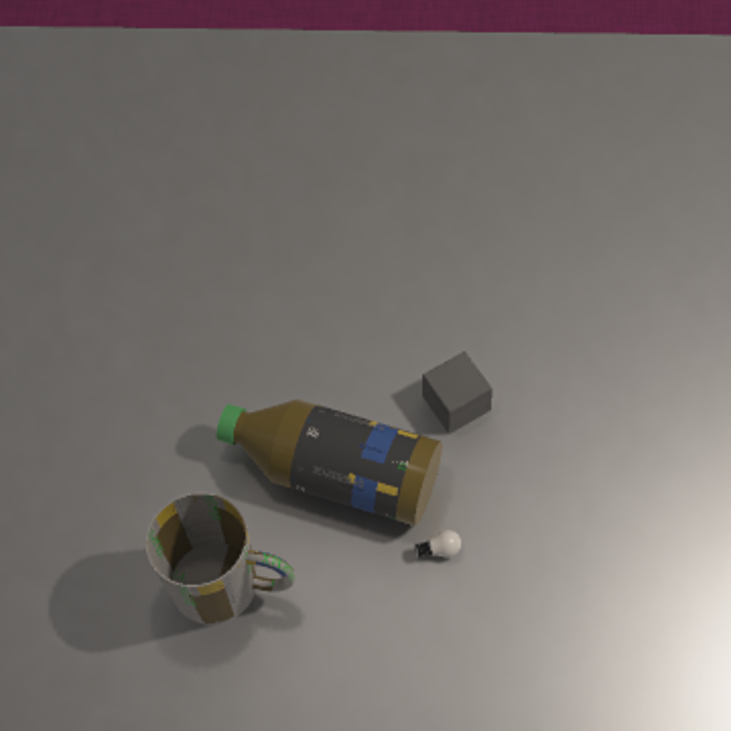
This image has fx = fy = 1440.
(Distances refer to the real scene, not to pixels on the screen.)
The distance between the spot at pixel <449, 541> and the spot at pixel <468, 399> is 11.5 cm.
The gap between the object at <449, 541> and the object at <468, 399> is 8.8 cm.
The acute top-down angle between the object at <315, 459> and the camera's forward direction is 66 deg.
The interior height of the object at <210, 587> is 8.8 cm.
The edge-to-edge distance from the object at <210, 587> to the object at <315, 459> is 5.0 cm.
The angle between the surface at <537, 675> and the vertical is 90 deg.
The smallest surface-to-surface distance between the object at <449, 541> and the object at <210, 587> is 9.8 cm.
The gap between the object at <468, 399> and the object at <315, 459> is 2.6 cm.
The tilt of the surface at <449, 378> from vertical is 90 deg.
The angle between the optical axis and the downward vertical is 28 deg.
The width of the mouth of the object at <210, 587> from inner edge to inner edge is 6.9 cm.
